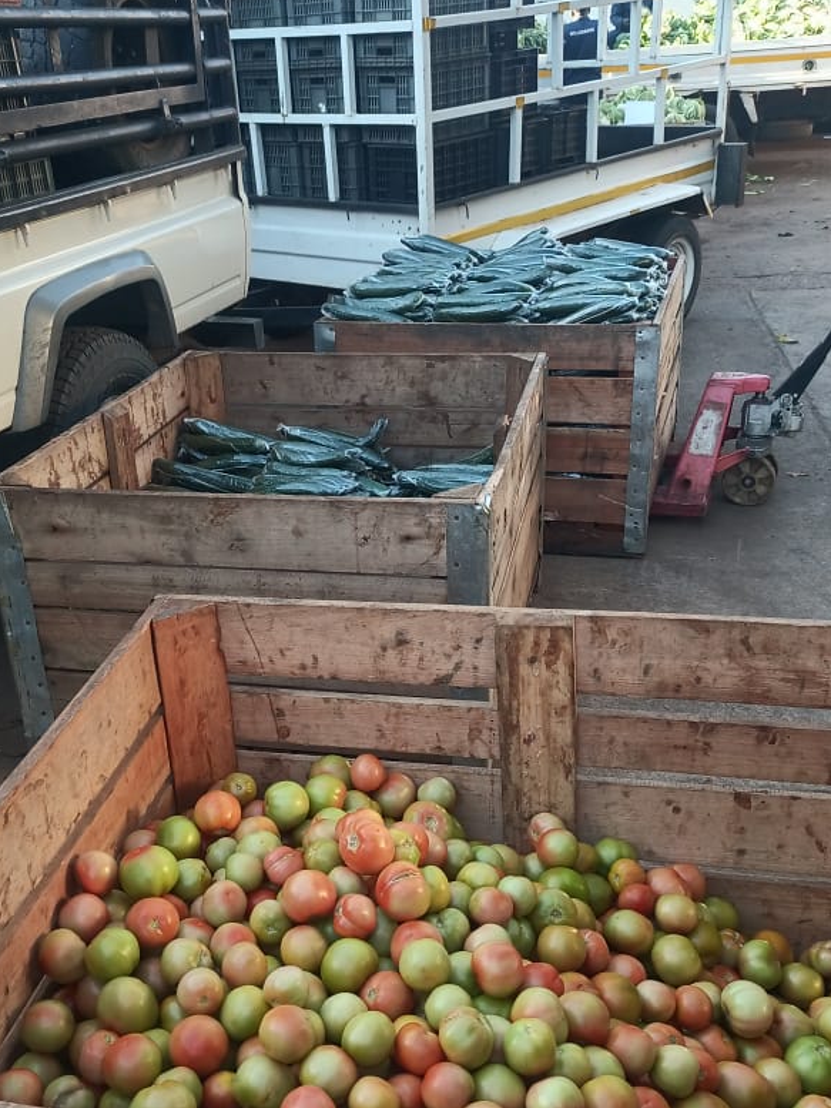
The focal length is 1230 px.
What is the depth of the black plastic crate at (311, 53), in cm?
815.6
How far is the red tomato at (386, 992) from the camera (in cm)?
261.3
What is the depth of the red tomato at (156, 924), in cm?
278.3
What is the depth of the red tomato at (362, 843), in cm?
290.0
